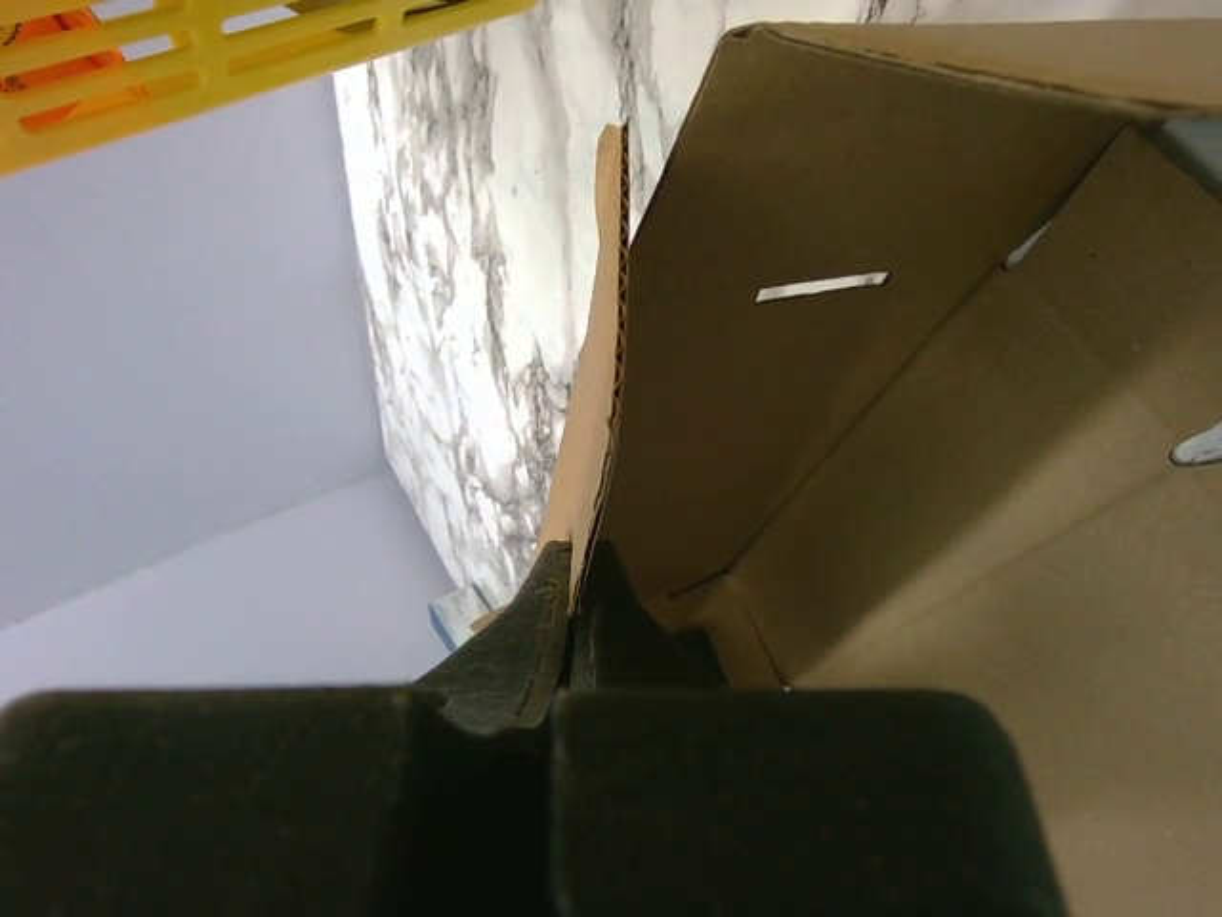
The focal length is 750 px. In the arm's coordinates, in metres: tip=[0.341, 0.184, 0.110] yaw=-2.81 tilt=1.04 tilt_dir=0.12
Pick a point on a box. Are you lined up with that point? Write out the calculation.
Box: pixel (898, 472)
Spot straight below the gripper: (892, 423)
Offset right in the image ≈ 0.006 m
Offset up in the image ≈ -0.010 m
Image right, in the arm's axes = (cos(yaw), sin(yaw)) = (cos(-2.81), sin(-2.81)) = (-0.946, -0.326)
Image up, in the arm's axes = (-sin(yaw), cos(yaw)) = (0.326, -0.946)
Move = offset right * image right + offset up * image up = 0.006 * (-0.946, -0.326) + (-0.010) * (0.326, -0.946) = (-0.009, 0.008) m
Goal = tip + move = (0.341, 0.184) + (-0.009, 0.008) = (0.332, 0.192) m
Length of the move = sqrt((-0.009)^2 + 0.008^2) = 0.012 m
Lined up (within 0.02 m)? 0.012 < 0.02, so yes
